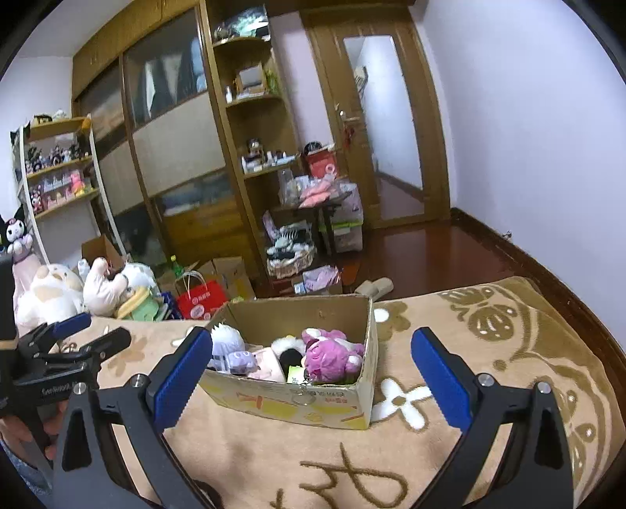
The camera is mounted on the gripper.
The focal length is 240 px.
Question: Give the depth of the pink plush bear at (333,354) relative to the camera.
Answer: 225 mm

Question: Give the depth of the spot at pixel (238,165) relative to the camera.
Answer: 1207 mm

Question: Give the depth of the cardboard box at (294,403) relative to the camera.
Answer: 233 mm

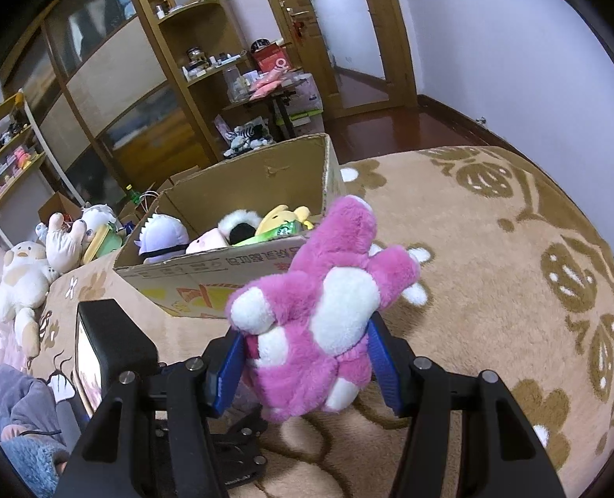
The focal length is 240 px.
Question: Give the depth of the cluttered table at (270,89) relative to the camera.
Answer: 848 mm

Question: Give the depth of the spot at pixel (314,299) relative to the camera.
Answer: 100 mm

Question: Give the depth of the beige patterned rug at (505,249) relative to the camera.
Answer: 188 mm

